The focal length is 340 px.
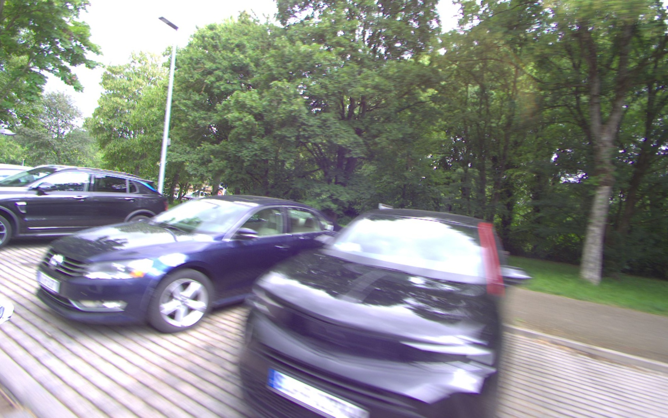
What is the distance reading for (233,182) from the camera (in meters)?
19.6

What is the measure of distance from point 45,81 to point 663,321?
16.4 m

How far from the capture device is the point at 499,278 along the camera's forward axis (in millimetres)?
2799

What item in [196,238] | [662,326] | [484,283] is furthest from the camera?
[662,326]

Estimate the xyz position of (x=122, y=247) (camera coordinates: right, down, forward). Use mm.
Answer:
(-2130, 275, 3432)

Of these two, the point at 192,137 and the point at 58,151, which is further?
the point at 58,151

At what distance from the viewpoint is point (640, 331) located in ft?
17.7

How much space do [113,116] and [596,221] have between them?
4386 centimetres

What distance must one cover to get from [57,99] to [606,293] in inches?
1512

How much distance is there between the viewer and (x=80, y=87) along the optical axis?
447 inches

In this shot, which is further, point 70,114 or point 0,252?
point 70,114

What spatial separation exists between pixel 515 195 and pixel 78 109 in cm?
3879

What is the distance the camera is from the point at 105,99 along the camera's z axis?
3749 cm

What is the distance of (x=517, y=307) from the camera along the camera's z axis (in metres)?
5.89

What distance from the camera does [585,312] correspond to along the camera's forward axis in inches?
243

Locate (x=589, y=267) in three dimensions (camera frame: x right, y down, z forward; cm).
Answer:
(754, 141, 1017)

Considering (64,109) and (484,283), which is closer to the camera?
(484,283)

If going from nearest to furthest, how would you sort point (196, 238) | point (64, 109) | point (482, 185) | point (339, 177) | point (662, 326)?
point (196, 238), point (662, 326), point (339, 177), point (482, 185), point (64, 109)

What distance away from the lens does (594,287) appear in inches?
361

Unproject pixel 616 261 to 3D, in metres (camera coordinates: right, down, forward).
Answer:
(11.60, 1.72, 14.17)

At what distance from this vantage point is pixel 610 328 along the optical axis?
17.4ft

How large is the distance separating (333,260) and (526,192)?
2875 centimetres

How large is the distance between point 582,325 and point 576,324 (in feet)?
0.27
